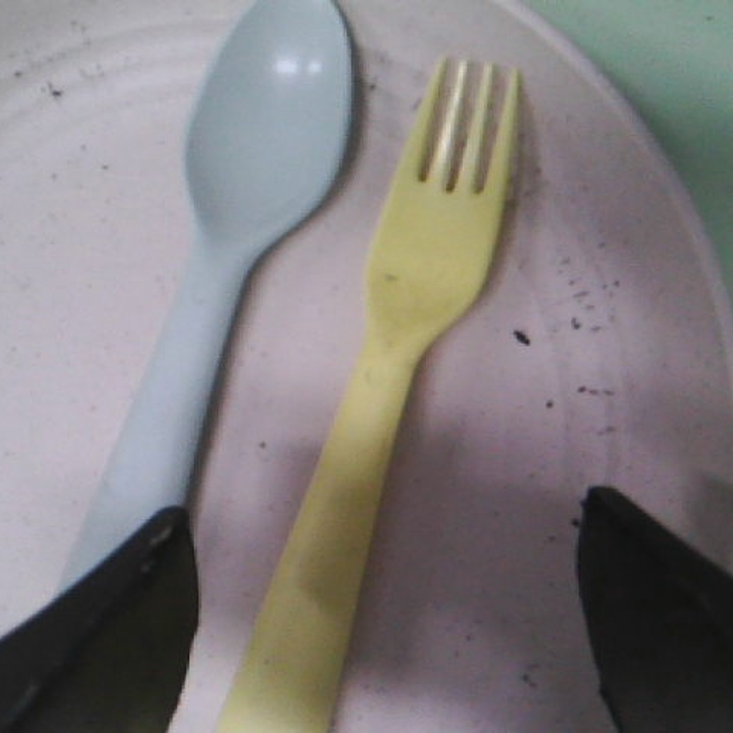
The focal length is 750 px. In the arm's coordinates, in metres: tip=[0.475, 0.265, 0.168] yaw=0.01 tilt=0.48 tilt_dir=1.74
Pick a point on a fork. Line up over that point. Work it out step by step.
Fork: pixel (437, 232)
Going straight down, the gripper lands at: (412, 527)
Error right in the picture ≈ 0.007 m
Error up in the picture ≈ 0.058 m
Picture right, in the arm's axes = (cos(yaw), sin(yaw)) = (cos(0.01), sin(0.01)) = (1.000, 0.010)
Picture up, in the arm's axes = (-sin(yaw), cos(yaw)) = (-0.010, 1.000)
Move = error right × picture right + error up × picture up = 0.007 × (1.000, 0.010) + 0.058 × (-0.010, 1.000) = (0.006, 0.058) m
New position = tip + move = (0.475, 0.265) + (0.006, 0.058) = (0.481, 0.323) m
Distance to move = √(0.006² + 0.058²) = 0.058 m
Lined up before moving (within 0.02 m)? 0.058 ≥ 0.02, so no
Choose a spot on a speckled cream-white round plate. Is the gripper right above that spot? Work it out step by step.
Speckled cream-white round plate: pixel (590, 370)
Going straight down, the gripper lands at: (412, 527)
Error right in the picture ≈ 0.036 m
Error up in the picture ≈ 0.031 m
Picture right, in the arm's axes = (cos(yaw), sin(yaw)) = (cos(0.01), sin(0.01)) = (1.000, 0.010)
Picture up, in the arm's axes = (-sin(yaw), cos(yaw)) = (-0.010, 1.000)
Move = error right × picture right + error up × picture up = 0.036 × (1.000, 0.010) + 0.031 × (-0.010, 1.000) = (0.036, 0.031) m
New position = tip + move = (0.475, 0.265) + (0.036, 0.031) = (0.511, 0.296) m
Distance to move = √(0.036² + 0.031²) = 0.048 m
Lined up (within 0.02 m)? 0.048 ≥ 0.02, so no
